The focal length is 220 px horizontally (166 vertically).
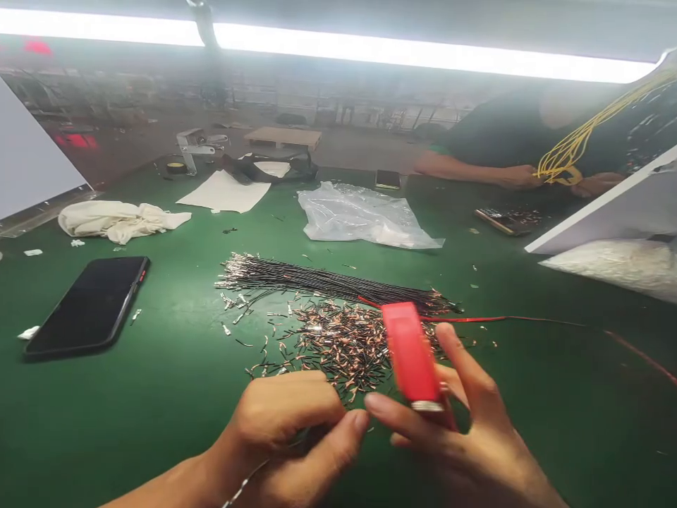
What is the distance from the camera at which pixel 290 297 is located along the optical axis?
311 millimetres

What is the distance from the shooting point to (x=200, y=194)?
49.4cm

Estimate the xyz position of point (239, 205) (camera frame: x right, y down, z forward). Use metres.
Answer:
(-0.228, -0.149, 0.484)

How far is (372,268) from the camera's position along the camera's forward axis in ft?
1.282

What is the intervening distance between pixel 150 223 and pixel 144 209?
4.8 cm

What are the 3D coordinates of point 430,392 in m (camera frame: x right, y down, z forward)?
(0.037, 0.077, 0.101)

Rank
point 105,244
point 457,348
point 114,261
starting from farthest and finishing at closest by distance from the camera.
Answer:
point 105,244 → point 114,261 → point 457,348

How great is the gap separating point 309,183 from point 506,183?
0.584m

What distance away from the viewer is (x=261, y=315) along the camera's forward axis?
0.915 feet

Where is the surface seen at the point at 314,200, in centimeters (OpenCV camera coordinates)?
(-5.3, -14.9, 46.2)

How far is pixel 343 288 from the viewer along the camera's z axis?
0.334 meters

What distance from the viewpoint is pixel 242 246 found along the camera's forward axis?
37.9 cm

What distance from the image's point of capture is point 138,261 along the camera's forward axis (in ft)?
0.965

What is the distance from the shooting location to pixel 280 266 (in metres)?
0.340

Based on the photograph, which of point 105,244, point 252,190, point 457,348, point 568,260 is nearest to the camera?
point 457,348

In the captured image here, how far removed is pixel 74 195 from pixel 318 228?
0.561 metres

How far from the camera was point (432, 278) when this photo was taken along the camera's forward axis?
0.399 meters

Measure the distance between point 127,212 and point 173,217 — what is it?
7.2 centimetres

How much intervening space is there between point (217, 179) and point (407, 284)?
593 millimetres

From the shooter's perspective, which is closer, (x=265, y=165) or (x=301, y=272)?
(x=301, y=272)

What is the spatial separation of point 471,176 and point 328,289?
2.395 feet

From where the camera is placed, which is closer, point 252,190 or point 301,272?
point 301,272
